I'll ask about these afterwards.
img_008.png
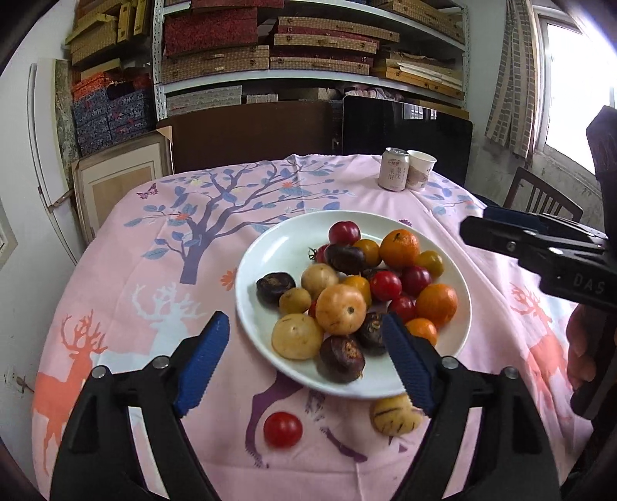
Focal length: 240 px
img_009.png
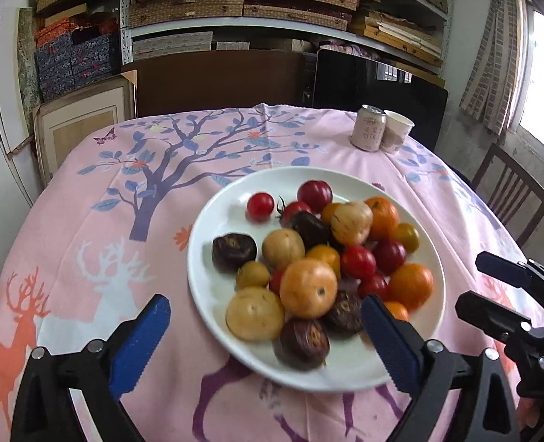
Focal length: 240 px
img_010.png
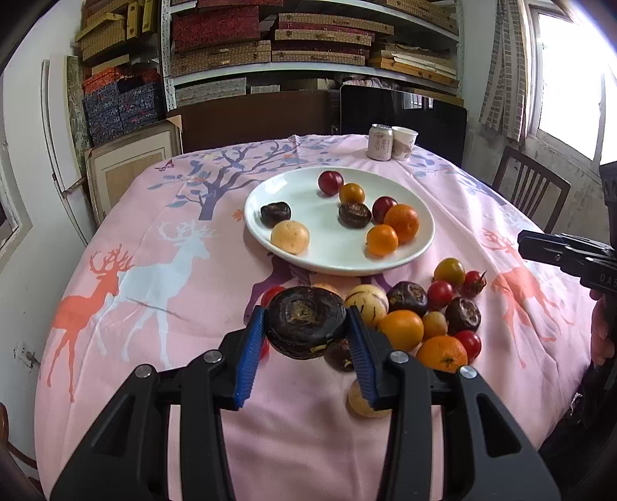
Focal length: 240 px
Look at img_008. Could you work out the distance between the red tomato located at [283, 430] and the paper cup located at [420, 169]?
Around 53.5 cm.
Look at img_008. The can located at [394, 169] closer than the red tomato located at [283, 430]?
No.
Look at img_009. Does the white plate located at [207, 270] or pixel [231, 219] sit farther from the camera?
Pixel [231, 219].
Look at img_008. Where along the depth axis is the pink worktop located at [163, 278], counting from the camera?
Around 26.8 cm.
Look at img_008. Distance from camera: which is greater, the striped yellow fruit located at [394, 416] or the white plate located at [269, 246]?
The white plate.
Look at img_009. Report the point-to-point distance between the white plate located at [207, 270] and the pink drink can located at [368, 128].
Around 41.5 cm.
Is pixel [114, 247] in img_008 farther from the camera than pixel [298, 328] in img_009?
Yes.
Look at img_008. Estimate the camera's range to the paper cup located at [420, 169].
Around 46.8 cm.
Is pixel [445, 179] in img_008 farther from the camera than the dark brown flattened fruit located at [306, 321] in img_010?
Yes.
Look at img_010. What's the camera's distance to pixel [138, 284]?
Around 23.2 cm.
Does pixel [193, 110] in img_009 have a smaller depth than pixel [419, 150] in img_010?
No.
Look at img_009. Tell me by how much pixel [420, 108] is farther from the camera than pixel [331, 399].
Around 99.2 cm.
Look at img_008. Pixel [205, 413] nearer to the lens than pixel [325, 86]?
Yes.
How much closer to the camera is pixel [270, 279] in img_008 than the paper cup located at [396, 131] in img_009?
19.0 cm.
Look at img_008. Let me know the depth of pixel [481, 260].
Around 30.5 cm.
